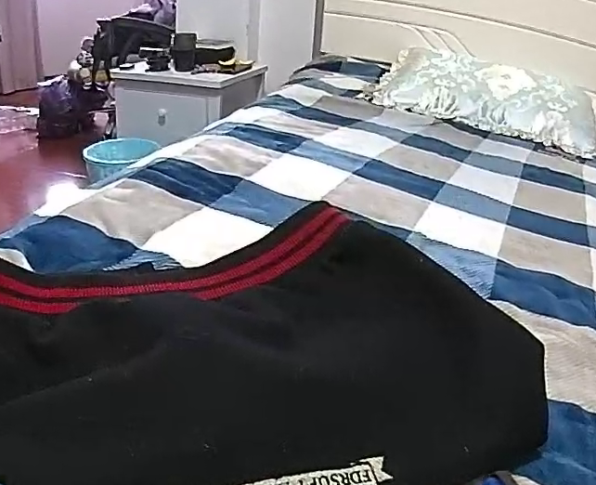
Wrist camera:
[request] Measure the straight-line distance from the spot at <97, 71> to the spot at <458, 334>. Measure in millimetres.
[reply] In the real scene, the spot at <97, 71> and the spot at <458, 334> are separated by 2515mm, point to point.
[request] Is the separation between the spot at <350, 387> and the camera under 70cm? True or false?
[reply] True.
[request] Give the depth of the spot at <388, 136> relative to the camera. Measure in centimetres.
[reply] The spot at <388, 136> has a depth from the camera of 138.5cm.
